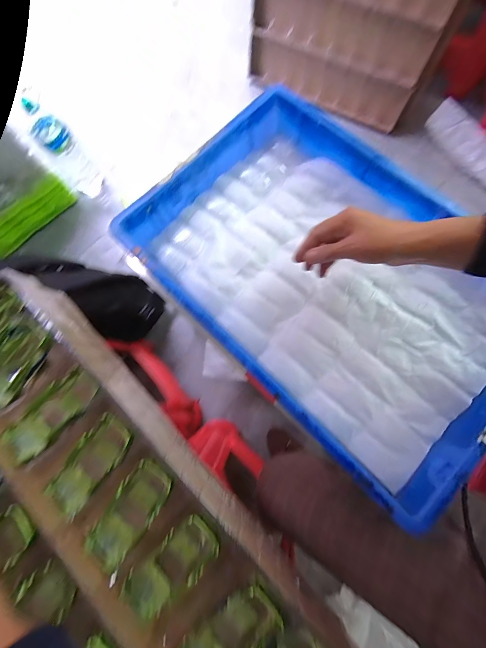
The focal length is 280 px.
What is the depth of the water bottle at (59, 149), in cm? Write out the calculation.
Edges: (20, 96), (95, 197)
True size ≈ 46.9 cm
Size in the image = √((95 - 20)² + (197 - 96)²) = 126 px
Depth = focal length · true size / size in the image = 280 · 46.9 / 126 = 104.2 cm
